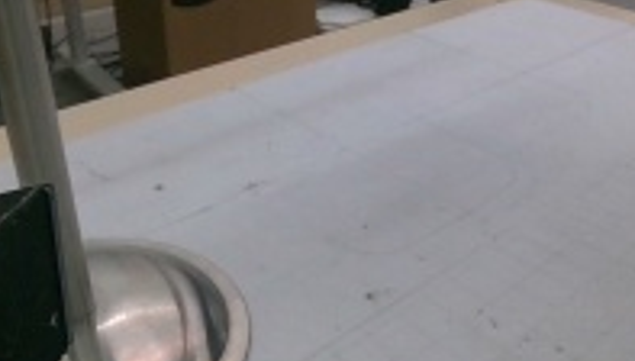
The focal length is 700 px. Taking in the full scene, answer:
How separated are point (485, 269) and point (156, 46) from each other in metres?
1.571

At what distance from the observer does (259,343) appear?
0.309 m

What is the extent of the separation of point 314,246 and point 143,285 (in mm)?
90

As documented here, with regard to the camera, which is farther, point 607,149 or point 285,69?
point 285,69

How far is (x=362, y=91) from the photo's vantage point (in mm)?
552

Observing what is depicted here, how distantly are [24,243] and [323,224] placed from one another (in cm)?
31.3

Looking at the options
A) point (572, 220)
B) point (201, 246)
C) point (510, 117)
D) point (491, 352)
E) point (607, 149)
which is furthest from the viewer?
point (510, 117)

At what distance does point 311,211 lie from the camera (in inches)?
15.86

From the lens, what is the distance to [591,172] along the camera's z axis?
446 millimetres

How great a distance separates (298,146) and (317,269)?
13.5 centimetres

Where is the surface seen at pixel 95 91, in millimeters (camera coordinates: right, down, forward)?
(-613, -245, 1930)

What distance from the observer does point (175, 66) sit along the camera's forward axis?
70.85 inches

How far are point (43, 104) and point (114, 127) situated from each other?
0.816ft

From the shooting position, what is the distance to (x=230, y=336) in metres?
0.310

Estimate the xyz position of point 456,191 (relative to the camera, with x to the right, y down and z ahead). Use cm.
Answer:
(8.4, 0.7, 42.4)

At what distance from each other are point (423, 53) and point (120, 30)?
146.6 cm

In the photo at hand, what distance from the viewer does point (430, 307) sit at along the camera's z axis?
0.332 m

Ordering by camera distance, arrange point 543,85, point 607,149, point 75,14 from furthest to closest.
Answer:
point 75,14 > point 543,85 > point 607,149

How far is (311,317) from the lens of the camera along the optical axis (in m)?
0.325

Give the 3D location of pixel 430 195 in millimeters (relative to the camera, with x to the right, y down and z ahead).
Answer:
(68, 9, 419)

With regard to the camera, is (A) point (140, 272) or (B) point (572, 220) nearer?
(A) point (140, 272)

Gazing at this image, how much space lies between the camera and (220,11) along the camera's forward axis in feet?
6.005

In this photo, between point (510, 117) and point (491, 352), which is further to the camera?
point (510, 117)
